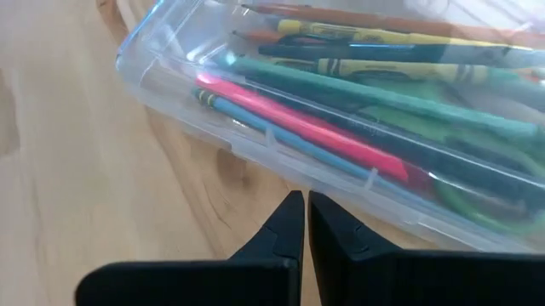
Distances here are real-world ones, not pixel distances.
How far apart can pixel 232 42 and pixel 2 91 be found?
0.176 metres

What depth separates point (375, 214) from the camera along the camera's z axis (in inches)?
5.19

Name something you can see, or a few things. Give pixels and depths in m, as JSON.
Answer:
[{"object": "wooden table", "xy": [77, 171], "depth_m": 0.165}]

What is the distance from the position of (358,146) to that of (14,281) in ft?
0.622

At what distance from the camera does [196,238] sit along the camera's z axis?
0.138 m

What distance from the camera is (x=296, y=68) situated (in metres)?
0.165

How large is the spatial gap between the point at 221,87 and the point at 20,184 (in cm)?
13.6

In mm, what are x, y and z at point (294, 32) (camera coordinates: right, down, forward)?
(12, -78, 178)

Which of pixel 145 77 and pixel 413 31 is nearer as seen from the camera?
pixel 413 31

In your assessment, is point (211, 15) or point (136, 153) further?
point (211, 15)

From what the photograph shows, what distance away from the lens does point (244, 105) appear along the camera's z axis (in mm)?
160

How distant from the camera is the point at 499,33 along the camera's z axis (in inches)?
6.08

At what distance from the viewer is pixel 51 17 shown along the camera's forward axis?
233 mm

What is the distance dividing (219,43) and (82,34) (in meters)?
0.122

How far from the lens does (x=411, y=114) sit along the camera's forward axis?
142 mm

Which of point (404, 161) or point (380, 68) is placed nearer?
point (404, 161)

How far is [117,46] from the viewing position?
0.204 m

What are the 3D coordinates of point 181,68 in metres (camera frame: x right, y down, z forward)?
(-0.062, -0.057, 0.183)
